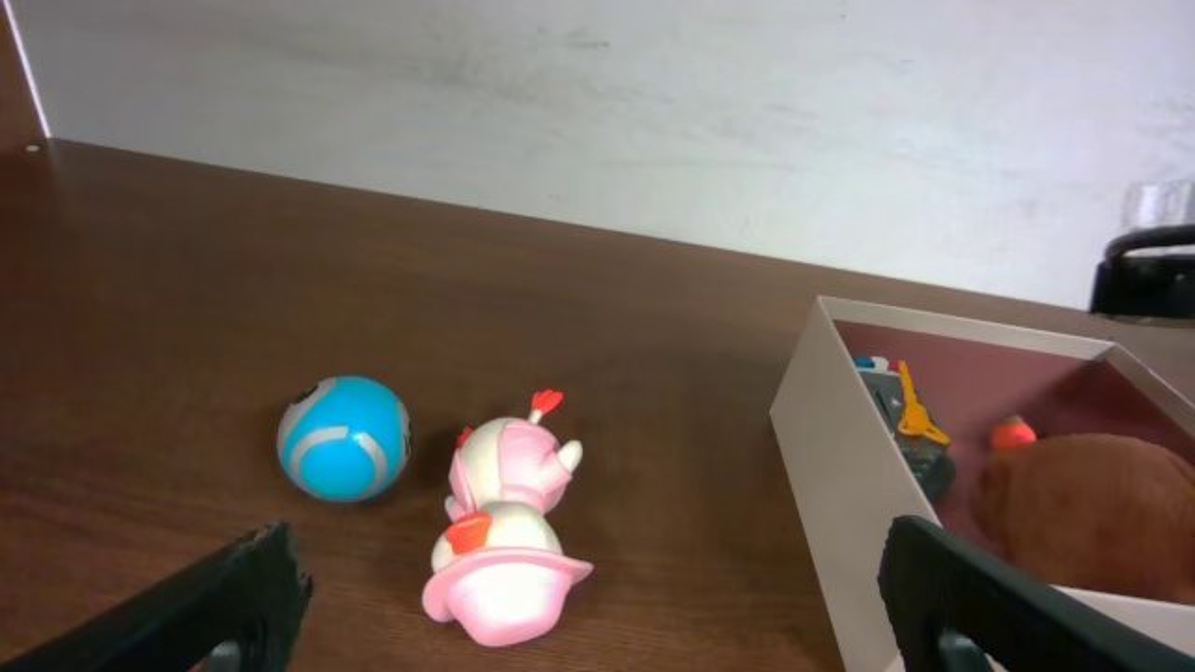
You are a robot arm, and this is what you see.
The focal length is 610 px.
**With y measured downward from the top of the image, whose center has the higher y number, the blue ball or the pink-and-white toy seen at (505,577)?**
The pink-and-white toy

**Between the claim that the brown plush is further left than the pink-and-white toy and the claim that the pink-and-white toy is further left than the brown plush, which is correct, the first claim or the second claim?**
The second claim

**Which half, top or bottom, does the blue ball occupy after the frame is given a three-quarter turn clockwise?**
Bottom

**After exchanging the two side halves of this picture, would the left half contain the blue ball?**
No

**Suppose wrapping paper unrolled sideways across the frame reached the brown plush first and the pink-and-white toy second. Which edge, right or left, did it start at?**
Right

